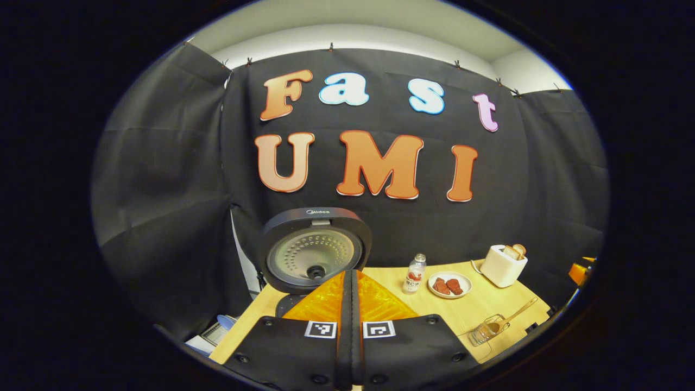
please estimate depth for the spot at (293, 88)
Reply in plain English.
That's 67.8 centimeters.

please estimate depth for the spot at (295, 310)
Reply in plain English.
That's 8.4 centimeters.

please estimate depth for the spot at (323, 201)
Reply in plain English.
That's 77.8 centimeters.

please estimate depth for the spot at (213, 189)
Reply in plain English.
That's 70.7 centimeters.

please estimate depth for the spot at (329, 216)
Reply in plain English.
That's 26.5 centimeters.

please estimate depth for the spot at (447, 290)
Reply in plain English.
That's 51.2 centimeters.

